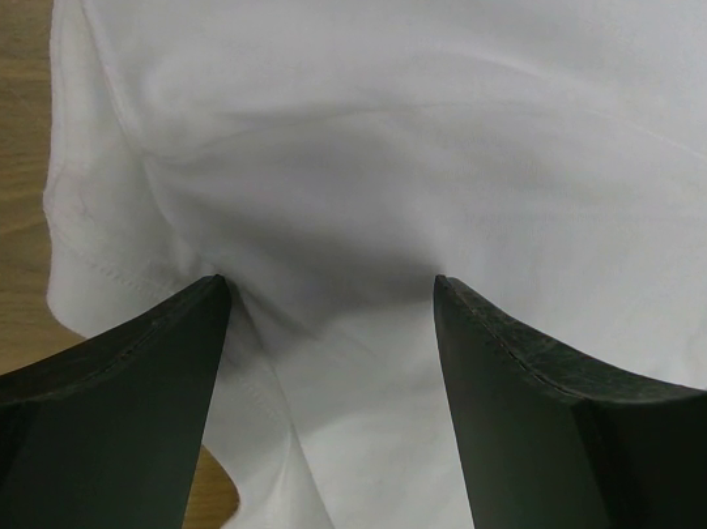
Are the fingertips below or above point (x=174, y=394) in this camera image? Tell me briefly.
In the camera image, the fingertips are above point (x=174, y=394).
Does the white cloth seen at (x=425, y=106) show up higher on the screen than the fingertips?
Yes.
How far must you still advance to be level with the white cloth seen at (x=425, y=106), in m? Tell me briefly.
Close to 0.031 metres.
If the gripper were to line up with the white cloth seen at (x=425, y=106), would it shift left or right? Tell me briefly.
Right, I think.
